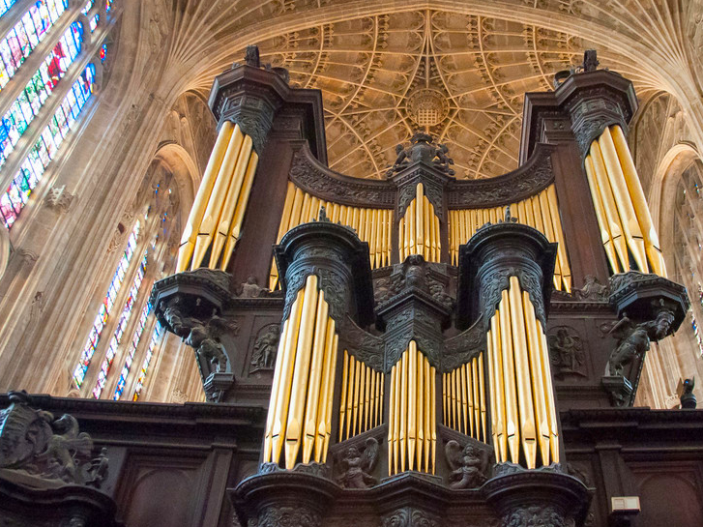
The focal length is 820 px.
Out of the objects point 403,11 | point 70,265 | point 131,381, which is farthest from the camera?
point 403,11

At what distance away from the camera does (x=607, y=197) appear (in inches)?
414

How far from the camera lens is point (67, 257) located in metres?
17.1

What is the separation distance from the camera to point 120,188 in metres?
18.9

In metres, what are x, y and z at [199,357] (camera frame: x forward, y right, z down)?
(8.99, -1.62, 1.00)

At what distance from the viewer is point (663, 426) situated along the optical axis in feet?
25.8

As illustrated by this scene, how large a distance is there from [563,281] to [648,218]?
4.89 ft

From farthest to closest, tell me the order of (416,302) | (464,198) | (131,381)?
(131,381)
(464,198)
(416,302)

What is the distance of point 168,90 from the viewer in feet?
71.2

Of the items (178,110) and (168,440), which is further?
(178,110)

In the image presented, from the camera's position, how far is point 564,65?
25197 millimetres

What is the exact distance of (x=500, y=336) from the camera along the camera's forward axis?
7529 millimetres

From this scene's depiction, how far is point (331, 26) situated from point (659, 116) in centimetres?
1064

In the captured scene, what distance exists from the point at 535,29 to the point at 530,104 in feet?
44.5

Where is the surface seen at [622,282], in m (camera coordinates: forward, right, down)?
(9.15, 3.08, 0.22)

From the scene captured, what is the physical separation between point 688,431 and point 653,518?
0.97 m

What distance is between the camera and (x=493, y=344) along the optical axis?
7502 mm

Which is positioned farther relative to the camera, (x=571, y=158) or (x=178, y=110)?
(x=178, y=110)

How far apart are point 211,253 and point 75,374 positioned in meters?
9.51

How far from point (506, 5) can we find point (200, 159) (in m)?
10.8

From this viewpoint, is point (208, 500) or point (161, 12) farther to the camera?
point (161, 12)

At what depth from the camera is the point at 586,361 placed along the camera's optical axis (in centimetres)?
878

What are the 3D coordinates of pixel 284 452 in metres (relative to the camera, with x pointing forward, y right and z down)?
(6.73, -0.53, 1.52)
